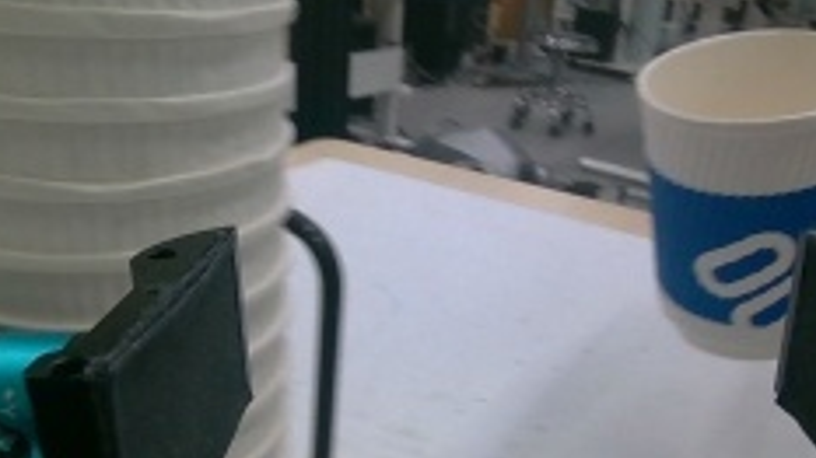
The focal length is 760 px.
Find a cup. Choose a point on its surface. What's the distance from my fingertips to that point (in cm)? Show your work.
Where the fingertips would meet: pixel (509, 318), depth: about 11.4 cm
Cup: pixel (761, 99), depth: about 25.4 cm
Forward = object depth - fingertip depth = 25.4 - 11.4 = 14.0 cm
Right of the fingertips: about 9.7 cm
Down from the fingertips: about -6.4 cm
Distance = sqrt(forward^2 + right^2 + down^2) = sqrt(14.0^2 + 9.7^2 + (-6.4)^2) = 18.2 cm
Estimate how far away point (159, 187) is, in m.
0.138
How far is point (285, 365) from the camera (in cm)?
19.6
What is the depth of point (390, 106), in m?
2.962
